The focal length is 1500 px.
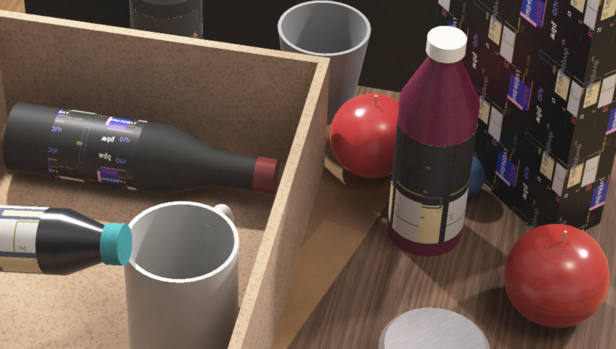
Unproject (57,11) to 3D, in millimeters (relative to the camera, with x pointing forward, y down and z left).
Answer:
(1788, -194, 299)

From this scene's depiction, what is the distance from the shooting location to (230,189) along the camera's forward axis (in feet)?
4.270

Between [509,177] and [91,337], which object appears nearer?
[91,337]

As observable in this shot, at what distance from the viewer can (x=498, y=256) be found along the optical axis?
125.9 cm

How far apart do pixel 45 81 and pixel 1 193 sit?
10.8 centimetres

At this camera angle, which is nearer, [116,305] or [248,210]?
[116,305]

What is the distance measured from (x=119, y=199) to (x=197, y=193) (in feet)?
0.222

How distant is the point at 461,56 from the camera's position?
3.753ft

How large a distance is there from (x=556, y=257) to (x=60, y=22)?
0.463m

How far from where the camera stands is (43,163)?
127.1 centimetres

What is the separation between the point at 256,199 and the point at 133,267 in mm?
236

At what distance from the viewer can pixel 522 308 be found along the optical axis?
1.175m

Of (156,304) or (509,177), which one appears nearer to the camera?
(156,304)

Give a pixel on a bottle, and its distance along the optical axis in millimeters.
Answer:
[59,241], 1057 millimeters

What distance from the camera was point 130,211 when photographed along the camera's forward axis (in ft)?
4.187

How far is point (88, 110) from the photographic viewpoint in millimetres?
1333

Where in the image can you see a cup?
(329, 37)

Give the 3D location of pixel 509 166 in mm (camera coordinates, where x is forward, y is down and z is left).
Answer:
(1279, -7, -172)

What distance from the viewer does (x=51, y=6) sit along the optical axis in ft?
5.854
